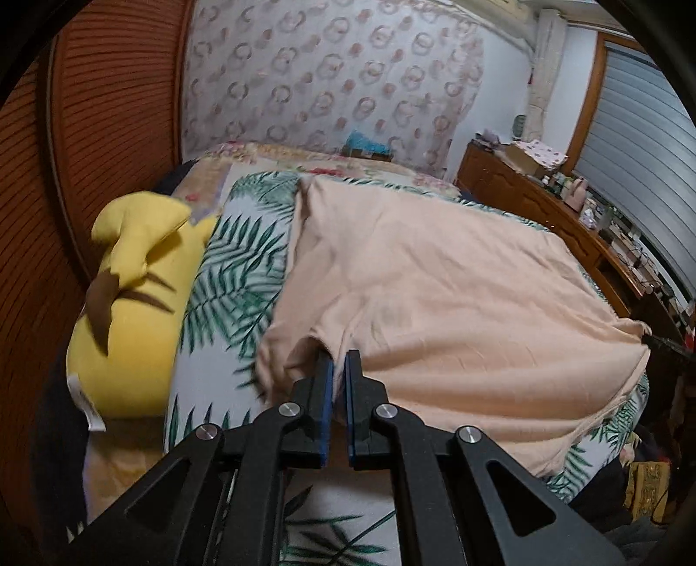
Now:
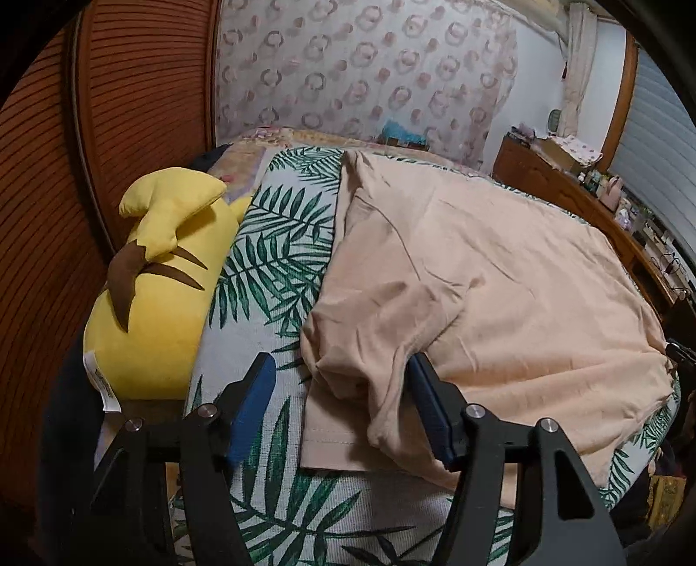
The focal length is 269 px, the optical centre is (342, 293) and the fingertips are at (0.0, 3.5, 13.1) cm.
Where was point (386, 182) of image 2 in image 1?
[336, 209]
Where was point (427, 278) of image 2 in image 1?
[369, 301]
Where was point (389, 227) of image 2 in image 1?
[335, 255]
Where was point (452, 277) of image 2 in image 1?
[395, 297]
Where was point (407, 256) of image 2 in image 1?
[350, 281]
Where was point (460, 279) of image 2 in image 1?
[402, 299]
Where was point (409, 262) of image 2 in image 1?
[352, 287]
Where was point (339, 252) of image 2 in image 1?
[289, 281]
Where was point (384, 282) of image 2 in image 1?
[329, 307]
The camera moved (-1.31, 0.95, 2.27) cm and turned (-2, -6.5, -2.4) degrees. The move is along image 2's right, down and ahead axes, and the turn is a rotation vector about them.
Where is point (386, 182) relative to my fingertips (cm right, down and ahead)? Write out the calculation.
Same point in image 1: (336, 209)
Lens distortion: too large to triangulate
Depth by eye ≈ 23.1 cm
Right of the camera ≈ 4.1 cm
Down from the camera ≈ -10.2 cm
From the fingertips = (right, down, depth) - fingertips = (4.1, -10.2, 23.1) - (0.0, 3.5, 13.1) = (4.1, -13.7, 10.0) cm
Between the fingers? no
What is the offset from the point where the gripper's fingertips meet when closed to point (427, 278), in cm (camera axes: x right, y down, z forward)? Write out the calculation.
Same point in image 1: (369, 301)
Lens distortion: too large to triangulate
Depth by eye ≈ 14.2 cm
Right of the camera ≈ 4.7 cm
Down from the camera ≈ -0.8 cm
From the fingertips = (right, down, depth) - fingertips = (4.7, -0.8, 14.2) - (0.0, 3.5, 13.1) = (4.7, -4.3, 1.1) cm
Between the fingers? no
